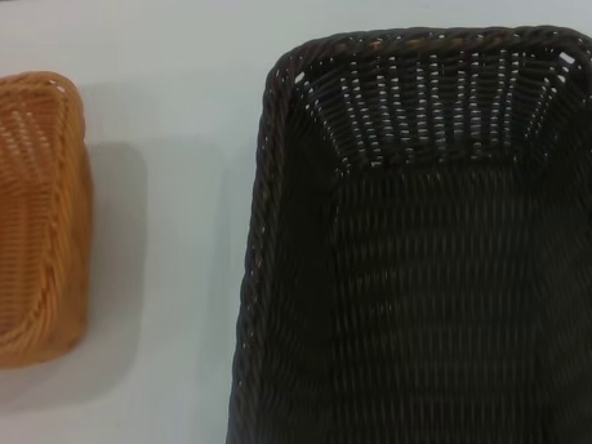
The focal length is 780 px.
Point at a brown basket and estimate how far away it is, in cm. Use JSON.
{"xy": [22, 165], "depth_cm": 57.2}
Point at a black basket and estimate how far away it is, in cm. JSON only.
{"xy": [437, 316], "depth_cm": 48.6}
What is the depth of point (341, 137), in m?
0.52
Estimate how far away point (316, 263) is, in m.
0.49
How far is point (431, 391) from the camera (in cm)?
46.6
